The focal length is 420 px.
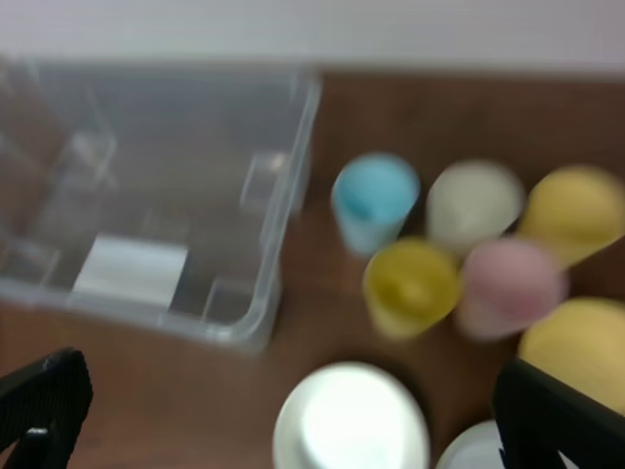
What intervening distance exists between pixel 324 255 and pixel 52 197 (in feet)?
1.195

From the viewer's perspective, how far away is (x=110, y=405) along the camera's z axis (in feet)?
1.323

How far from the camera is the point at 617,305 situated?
1.360 ft

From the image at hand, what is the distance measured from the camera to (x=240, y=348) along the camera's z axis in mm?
421

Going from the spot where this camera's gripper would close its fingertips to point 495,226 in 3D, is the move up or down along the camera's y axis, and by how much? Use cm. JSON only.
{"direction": "up", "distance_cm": 4.2}

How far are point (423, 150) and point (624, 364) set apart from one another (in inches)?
11.24

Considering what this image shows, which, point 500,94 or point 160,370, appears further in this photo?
point 500,94

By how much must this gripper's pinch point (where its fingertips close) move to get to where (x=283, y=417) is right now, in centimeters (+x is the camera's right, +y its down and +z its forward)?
(-2.0, 13.1, 28.5)

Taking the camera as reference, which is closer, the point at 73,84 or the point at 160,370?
the point at 160,370

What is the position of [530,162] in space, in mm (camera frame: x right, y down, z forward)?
(247, -82, 495)

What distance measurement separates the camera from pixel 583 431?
6.7cm

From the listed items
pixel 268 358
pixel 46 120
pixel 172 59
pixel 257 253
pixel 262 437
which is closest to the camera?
pixel 262 437

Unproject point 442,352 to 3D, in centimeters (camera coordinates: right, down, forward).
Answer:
(12.1, 11.1, 40.6)

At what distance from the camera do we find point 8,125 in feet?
1.504

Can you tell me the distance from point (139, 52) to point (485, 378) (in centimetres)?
65.3

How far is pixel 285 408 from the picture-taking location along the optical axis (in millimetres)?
383

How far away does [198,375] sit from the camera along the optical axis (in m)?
0.412

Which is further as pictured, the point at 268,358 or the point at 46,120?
the point at 46,120

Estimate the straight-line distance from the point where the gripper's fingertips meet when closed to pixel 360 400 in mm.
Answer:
316

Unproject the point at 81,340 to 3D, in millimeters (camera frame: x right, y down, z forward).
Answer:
(-248, 114, 436)

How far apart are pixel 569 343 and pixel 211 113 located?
427mm

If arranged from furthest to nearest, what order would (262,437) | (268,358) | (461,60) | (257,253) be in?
(461,60) > (257,253) > (268,358) > (262,437)

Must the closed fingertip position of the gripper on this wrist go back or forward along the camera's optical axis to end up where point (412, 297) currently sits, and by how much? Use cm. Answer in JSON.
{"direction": "forward", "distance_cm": 27.8}

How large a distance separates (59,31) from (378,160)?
567mm

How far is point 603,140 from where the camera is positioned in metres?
0.501

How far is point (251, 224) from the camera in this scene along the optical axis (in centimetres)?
48.3

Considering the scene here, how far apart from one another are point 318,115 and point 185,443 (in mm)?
409
